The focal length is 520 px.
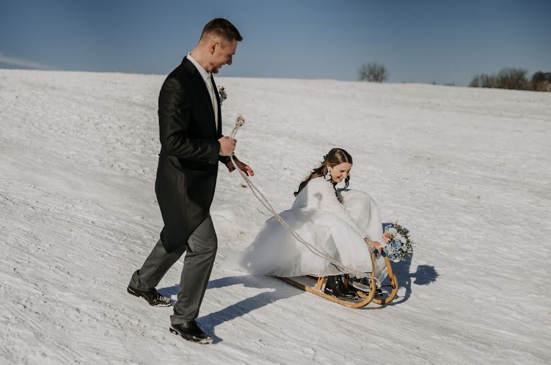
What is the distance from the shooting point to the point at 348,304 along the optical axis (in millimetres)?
5941

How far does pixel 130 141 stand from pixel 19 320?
9789 mm

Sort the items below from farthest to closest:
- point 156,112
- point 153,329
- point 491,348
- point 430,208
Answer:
point 156,112 → point 430,208 → point 491,348 → point 153,329

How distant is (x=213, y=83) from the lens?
391 centimetres

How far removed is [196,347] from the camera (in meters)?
3.93

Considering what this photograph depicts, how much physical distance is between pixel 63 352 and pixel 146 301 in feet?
3.53

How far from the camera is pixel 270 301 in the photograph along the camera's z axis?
554 cm

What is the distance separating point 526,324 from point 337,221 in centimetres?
298

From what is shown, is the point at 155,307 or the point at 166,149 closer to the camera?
the point at 166,149

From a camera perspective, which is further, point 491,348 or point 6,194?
point 6,194

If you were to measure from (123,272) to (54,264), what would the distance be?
669mm

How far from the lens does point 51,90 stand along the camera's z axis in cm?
1834

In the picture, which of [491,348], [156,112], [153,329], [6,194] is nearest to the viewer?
[153,329]

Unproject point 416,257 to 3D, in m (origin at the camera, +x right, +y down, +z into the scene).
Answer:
(2.50, 1.32, 9.12)

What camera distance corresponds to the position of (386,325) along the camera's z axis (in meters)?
5.63

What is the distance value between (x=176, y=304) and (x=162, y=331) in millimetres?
326

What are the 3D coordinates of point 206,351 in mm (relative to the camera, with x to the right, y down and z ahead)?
(-524, 1285, 3918)

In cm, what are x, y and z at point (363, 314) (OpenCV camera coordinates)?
(99, 150, 583)

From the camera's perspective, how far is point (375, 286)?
19.1 feet

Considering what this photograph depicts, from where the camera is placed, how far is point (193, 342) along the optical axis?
399 cm

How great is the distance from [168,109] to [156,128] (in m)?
12.1

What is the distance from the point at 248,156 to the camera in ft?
47.3
